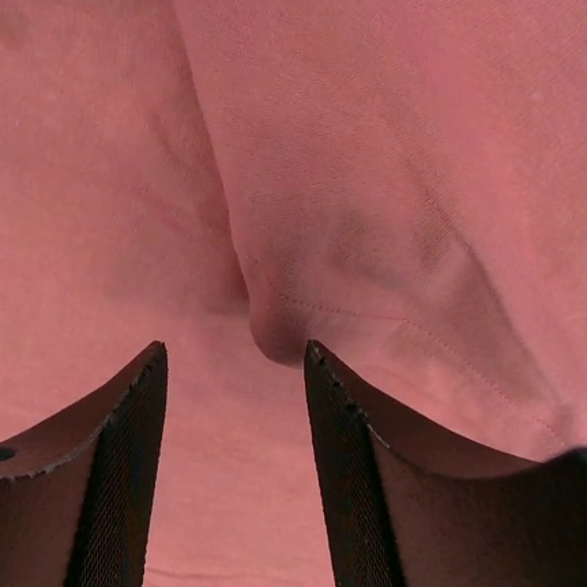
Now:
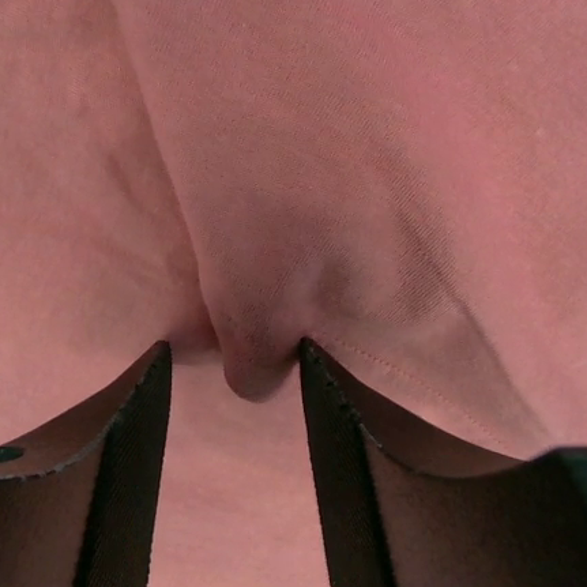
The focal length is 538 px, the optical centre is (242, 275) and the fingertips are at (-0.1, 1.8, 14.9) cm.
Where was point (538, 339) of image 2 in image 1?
[535, 291]
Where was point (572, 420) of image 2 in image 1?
[568, 367]
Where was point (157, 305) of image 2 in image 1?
[188, 252]
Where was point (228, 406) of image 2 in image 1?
[250, 355]
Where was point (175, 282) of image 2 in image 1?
[205, 230]
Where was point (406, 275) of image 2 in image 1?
[414, 227]
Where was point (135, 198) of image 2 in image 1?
[173, 151]
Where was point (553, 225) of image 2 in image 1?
[548, 182]
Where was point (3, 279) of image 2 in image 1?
[50, 224]
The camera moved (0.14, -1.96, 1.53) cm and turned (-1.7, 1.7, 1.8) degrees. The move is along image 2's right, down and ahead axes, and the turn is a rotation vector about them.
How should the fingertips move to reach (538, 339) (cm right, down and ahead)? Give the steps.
Same point in image 1: (535, 291)
Lens distortion: small
With the camera's turn undone = (535, 291) rotated by (1.7, -1.7, -1.8) degrees = (515, 266)
Shift in y = 266 - 339 = -73 px
Pixels from centre = 266 - 275 = -9 px
Depth = (focal length * move down - pixels from centre * move ahead) / shift = (538 * (-1.96) - (-9) * 1.53) / (-73) = (-1054.48 - (-13.77)) / (-73) = -1040.71 / (-73) = 14.3 cm
Right of the camera = (x - centre x) * depth / focal length = (538 - 242) * 14.3 / 538 = 7.9 cm
Down from the camera = (y - centre y) * depth / focal length = (339 - 275) * 14.3 / 538 = 1.7 cm
Offset = (right, down, depth) - fingertips = (7.9, 1.7, 14.3) - (-0.1, 1.8, 14.9) = (8.0, -0.1, -0.6) cm
Is that point where the fingertips would close? no
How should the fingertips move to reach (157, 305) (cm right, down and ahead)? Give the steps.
Same point in image 1: (188, 252)
Lens distortion: small
With the camera's turn undone = (188, 252) rotated by (1.7, -1.7, -1.8) degrees = (171, 238)
Shift in y = 238 - 305 = -67 px
Pixels from centre = 238 - 275 = -37 px
Depth = (focal length * move down - pixels from centre * move ahead) / shift = (538 * (-1.96) - (-37) * 1.53) / (-67) = (-1054.48 - (-56.61)) / (-67) = -997.87 / (-67) = 14.9 cm
Right of the camera = (x - centre x) * depth / focal length = (157 - 242) * 14.9 / 538 = -2.4 cm
Down from the camera = (y - centre y) * depth / focal length = (305 - 275) * 14.9 / 538 = 0.8 cm
Offset = (right, down, depth) - fingertips = (-2.4, 0.8, 14.9) - (-0.1, 1.8, 14.9) = (-2.3, -1.0, 0.0) cm
Is that point where the fingertips would close? maybe
